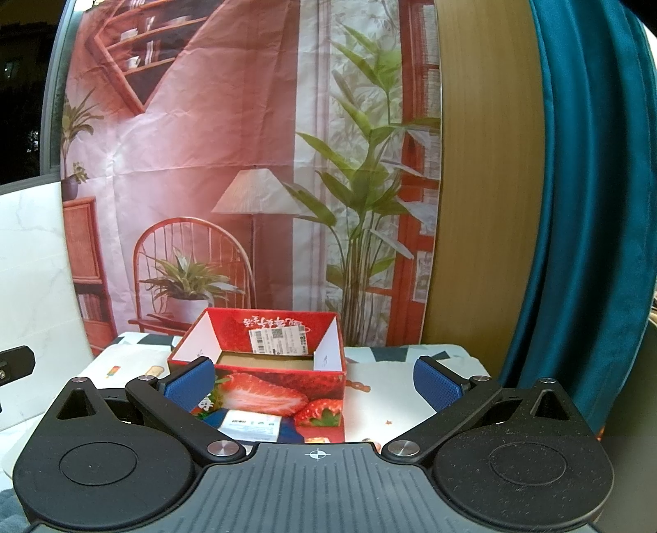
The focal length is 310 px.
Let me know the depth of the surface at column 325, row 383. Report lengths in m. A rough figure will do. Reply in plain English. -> From the viewpoint of this photo, the surface at column 325, row 383 is 0.47 m away.
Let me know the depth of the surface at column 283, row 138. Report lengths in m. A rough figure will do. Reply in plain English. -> From the viewpoint of this photo, the surface at column 283, row 138 is 0.71 m away.
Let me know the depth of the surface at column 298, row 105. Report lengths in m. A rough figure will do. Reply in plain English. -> From the viewpoint of this photo, the surface at column 298, row 105 is 0.68 m away.
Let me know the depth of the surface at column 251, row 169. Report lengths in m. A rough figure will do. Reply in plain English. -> From the viewpoint of this photo, the surface at column 251, row 169 is 0.75 m away.
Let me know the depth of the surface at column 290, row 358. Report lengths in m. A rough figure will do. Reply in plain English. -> From the viewpoint of this photo, the surface at column 290, row 358 is 0.70 m away.
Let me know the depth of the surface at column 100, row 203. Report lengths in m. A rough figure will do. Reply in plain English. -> From the viewpoint of this photo, the surface at column 100, row 203 is 0.78 m away.
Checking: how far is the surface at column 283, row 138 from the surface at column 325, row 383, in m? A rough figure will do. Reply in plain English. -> The distance of the surface at column 283, row 138 from the surface at column 325, row 383 is about 0.59 m.
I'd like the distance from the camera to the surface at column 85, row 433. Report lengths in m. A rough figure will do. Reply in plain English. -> The camera sees the surface at column 85, row 433 at a depth of 0.05 m.
